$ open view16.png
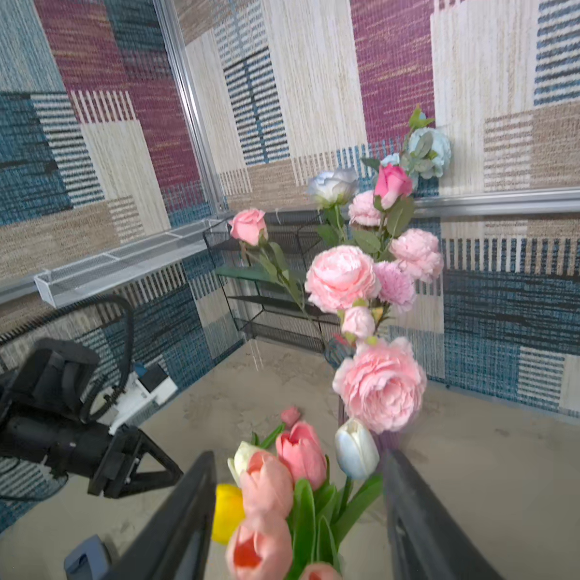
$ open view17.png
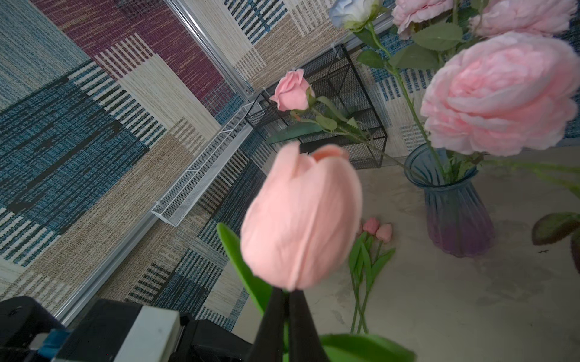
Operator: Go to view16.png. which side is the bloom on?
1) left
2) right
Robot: 2
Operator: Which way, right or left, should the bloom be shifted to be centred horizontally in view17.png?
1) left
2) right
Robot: 1
